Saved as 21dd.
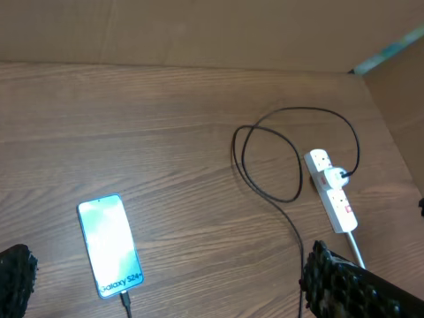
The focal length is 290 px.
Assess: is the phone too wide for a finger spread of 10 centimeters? No
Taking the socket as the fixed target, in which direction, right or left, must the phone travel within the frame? Right
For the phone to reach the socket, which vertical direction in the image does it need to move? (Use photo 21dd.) Up
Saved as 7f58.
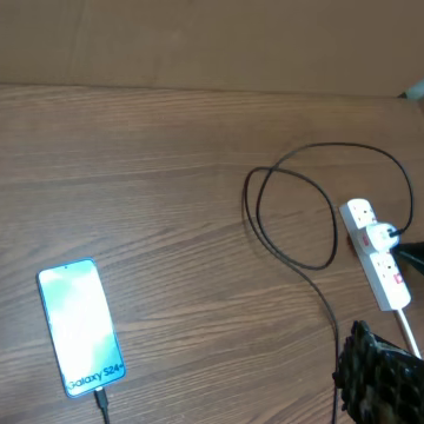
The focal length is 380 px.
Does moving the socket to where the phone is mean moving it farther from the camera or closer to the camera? Closer
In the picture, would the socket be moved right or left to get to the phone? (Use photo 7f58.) Left
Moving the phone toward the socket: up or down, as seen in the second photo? Up
